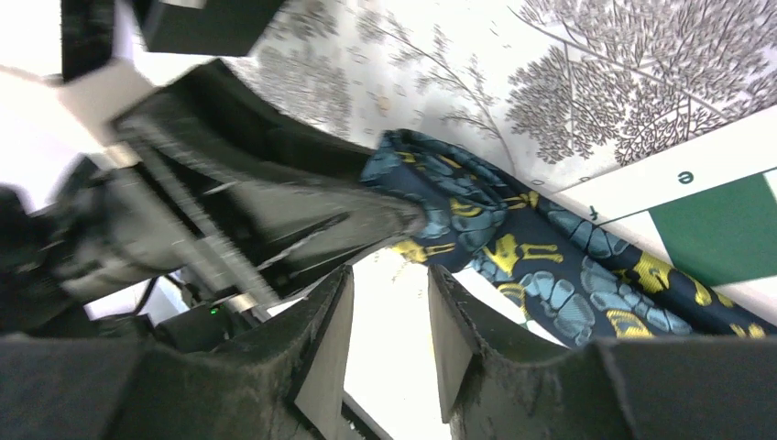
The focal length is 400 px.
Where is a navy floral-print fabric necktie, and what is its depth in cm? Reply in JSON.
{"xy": [586, 284], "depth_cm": 17.3}
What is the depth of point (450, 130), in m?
0.21
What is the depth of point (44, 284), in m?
0.19
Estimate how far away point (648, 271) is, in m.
0.16
